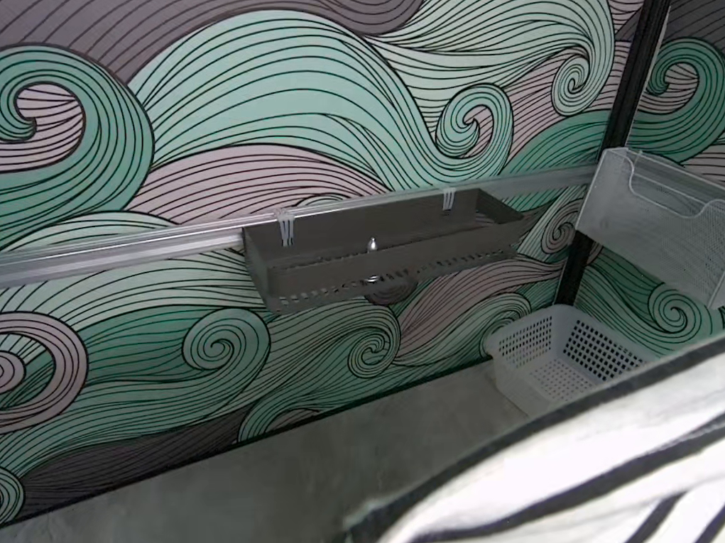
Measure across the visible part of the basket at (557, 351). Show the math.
Physical size ~ 26.4 cm
Opposite edges: (497, 384), (609, 328)
Apparent size = sqrt((609 - 497)**2 + (384 - 328)**2) = 125 px
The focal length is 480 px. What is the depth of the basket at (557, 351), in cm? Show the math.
Distance = focal length * physical size / apparent size = 480 * 26.4 / 125 = 101.4 cm
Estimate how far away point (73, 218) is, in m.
0.584
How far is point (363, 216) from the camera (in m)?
0.740
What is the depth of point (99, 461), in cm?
75.9
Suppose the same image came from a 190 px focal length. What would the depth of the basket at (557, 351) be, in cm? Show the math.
Distance = focal length * physical size / apparent size = 190 * 26.4 / 125 = 40.1 cm
